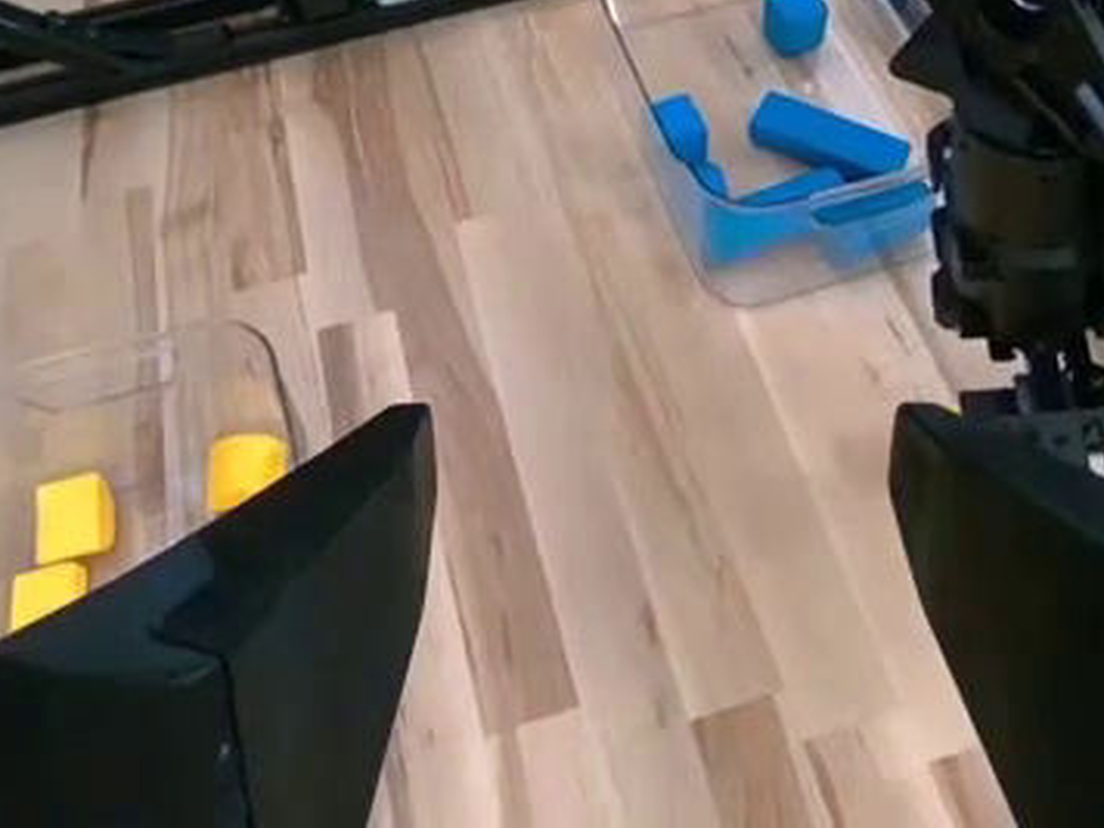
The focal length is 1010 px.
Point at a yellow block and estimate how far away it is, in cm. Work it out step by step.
Position in the image: (75, 500)
Edge pixels: (74, 479), (74, 556)
Size in pixels = 556 - 479 = 77 px
Real size ≈ 3.7 cm
Distance from the camera = focal length · real size / size in pixels = 1010 · 3.7 / 77 = 48.5 cm
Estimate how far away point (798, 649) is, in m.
0.450
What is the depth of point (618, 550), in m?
0.480
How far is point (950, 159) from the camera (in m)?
0.350
